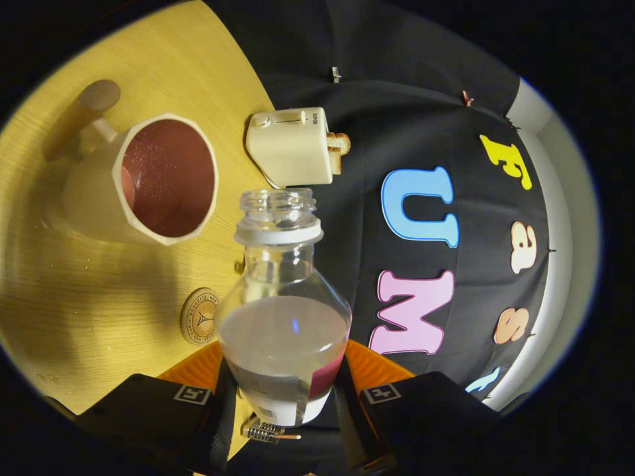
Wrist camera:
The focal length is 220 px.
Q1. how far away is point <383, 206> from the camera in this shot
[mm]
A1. 722 mm

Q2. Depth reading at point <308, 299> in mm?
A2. 88 mm

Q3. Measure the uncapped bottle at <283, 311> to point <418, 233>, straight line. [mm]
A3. 722 mm

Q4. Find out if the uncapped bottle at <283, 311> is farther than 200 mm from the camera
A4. No

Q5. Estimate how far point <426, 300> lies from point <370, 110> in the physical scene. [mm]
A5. 906 mm

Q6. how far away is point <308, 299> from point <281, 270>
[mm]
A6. 19 mm

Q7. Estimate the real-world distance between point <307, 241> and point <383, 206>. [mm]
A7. 691 mm

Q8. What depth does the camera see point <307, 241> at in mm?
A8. 85 mm

